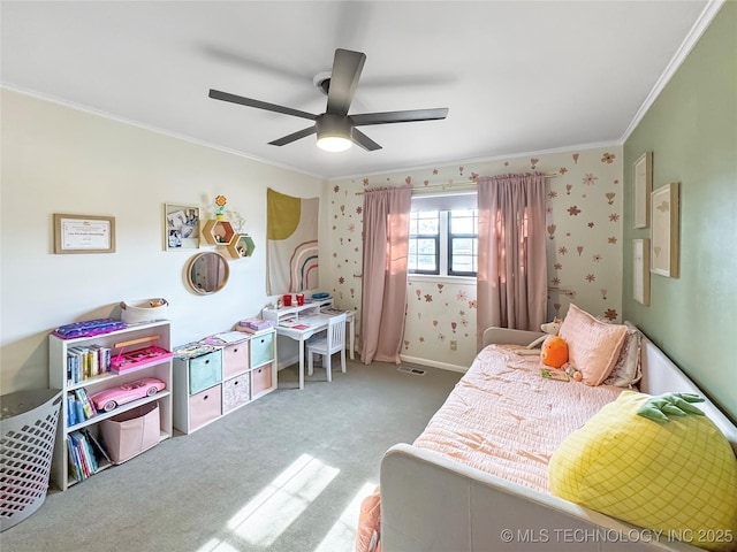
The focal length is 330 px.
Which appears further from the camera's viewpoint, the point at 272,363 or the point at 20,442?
the point at 272,363

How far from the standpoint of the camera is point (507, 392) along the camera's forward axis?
2.05m

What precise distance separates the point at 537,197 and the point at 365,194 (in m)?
1.89

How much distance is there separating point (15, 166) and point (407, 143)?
2.67 metres

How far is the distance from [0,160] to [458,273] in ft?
12.3

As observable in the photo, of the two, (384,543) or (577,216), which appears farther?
(577,216)

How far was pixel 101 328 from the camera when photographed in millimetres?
2143

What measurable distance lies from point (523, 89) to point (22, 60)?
8.77 feet

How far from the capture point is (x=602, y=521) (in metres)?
0.93

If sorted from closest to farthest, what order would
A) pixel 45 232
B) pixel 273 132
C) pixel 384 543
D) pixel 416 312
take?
pixel 384 543, pixel 45 232, pixel 273 132, pixel 416 312

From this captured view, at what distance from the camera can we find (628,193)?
2748 millimetres

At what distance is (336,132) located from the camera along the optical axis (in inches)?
68.8

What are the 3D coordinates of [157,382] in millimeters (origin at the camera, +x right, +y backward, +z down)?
(-1569, -2457, 791)

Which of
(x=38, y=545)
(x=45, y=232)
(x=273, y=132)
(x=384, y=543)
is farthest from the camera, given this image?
(x=273, y=132)

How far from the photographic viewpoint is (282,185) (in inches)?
148

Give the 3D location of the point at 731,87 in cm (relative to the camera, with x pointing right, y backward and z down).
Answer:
(129, -117, -67)

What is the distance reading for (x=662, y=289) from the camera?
1926mm

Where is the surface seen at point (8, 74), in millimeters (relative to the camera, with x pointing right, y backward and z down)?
(-1953, -1796, -1097)

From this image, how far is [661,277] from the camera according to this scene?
1943mm

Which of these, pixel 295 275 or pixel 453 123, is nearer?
pixel 453 123

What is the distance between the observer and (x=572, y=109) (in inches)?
88.2

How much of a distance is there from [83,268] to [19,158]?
2.37ft

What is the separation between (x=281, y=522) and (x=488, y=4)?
2.55 metres
